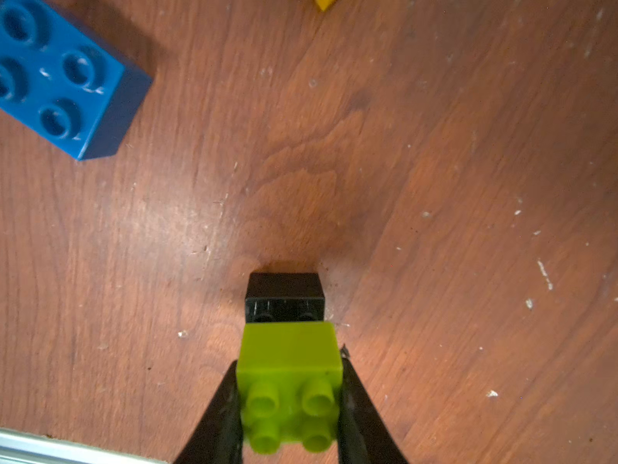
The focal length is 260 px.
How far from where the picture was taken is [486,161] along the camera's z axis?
0.362ft

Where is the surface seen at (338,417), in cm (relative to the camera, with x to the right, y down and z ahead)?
(0.9, 5.3, 8.0)

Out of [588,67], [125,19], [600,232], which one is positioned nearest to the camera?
[125,19]

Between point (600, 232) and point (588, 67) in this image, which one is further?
point (600, 232)

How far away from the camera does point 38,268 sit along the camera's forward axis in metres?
0.105

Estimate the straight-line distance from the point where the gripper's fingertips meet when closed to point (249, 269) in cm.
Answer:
4.6

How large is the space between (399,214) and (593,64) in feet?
0.288

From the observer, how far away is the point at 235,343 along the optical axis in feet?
0.412

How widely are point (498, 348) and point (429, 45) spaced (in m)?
0.142

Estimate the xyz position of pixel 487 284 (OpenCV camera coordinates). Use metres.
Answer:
(0.086, 0.024, 0.129)

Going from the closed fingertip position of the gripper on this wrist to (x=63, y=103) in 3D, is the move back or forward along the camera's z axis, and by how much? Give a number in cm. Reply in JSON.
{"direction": "back", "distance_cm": 2.5}

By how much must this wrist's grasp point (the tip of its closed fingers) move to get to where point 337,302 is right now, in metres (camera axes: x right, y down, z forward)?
(0.017, -0.019, 0.029)

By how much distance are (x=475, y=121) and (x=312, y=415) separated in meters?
0.114

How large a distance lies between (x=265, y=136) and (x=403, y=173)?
5.7 cm

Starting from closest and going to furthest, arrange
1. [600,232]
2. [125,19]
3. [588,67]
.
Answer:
1. [125,19]
2. [588,67]
3. [600,232]

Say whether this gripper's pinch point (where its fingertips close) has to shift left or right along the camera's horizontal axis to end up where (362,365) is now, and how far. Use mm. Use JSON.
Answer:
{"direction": "right", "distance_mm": 31}

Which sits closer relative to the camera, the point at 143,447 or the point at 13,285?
the point at 13,285

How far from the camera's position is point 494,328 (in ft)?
0.453

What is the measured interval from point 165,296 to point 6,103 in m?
0.079

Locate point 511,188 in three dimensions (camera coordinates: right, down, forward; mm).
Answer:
(87, -17, 115)

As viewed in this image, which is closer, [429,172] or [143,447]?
[429,172]

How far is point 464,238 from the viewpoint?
12.0 centimetres

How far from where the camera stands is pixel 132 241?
0.105 m

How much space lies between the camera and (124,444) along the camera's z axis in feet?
0.460

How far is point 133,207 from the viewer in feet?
0.331

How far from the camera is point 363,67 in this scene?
0.095 m

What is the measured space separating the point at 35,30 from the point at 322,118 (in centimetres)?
8.5
